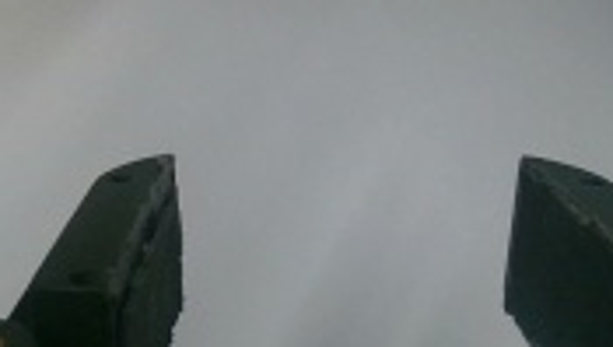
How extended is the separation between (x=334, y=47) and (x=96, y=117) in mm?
74

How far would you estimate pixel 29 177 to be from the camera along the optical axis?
205mm

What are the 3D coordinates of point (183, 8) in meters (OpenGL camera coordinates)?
(-0.039, 0.052, -0.239)

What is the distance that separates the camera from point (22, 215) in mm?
199

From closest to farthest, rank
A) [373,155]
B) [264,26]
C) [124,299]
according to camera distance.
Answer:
1. [124,299]
2. [373,155]
3. [264,26]

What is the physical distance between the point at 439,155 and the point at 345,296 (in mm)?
50

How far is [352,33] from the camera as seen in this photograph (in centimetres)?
23.5

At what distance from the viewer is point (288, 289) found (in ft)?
0.62

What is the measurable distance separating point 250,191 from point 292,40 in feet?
0.18

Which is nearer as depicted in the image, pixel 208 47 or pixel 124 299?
pixel 124 299

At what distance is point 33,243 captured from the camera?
0.638ft

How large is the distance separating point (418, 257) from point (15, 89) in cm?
12.6

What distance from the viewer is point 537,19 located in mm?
239

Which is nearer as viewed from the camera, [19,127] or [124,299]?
[124,299]

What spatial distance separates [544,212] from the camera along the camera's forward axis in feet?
0.31

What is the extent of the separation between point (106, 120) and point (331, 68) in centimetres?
6.7

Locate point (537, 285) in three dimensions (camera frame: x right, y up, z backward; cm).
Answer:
(2.9, -1.4, -9.5)

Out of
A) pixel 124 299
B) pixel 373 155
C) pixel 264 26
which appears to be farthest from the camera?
pixel 264 26

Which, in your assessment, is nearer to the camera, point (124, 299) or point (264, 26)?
point (124, 299)

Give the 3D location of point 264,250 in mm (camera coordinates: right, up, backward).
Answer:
(-11, -20, -195)

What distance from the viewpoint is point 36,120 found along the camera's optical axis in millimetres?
215

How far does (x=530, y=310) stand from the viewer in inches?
3.83

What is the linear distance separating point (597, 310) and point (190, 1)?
0.19m
